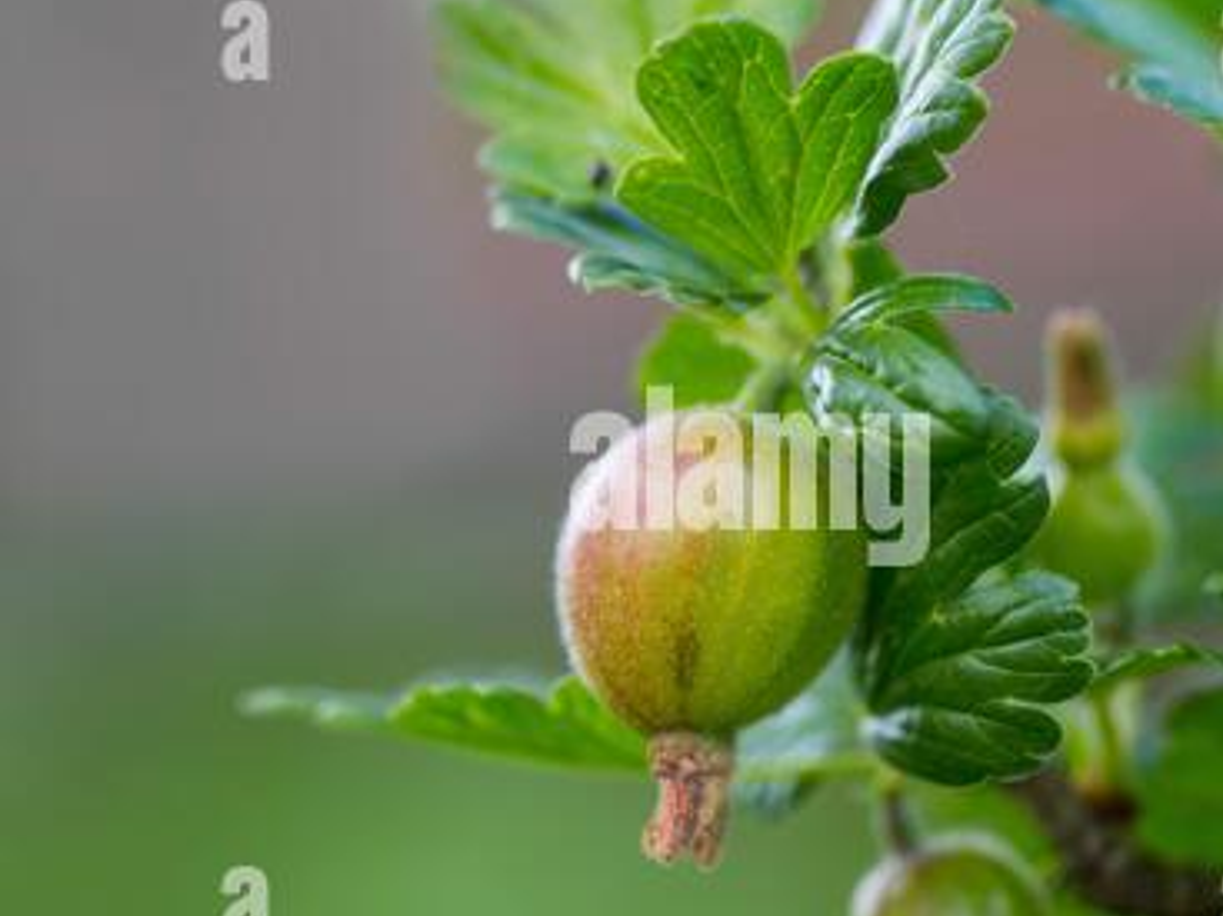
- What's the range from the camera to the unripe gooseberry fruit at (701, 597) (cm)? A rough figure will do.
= 12
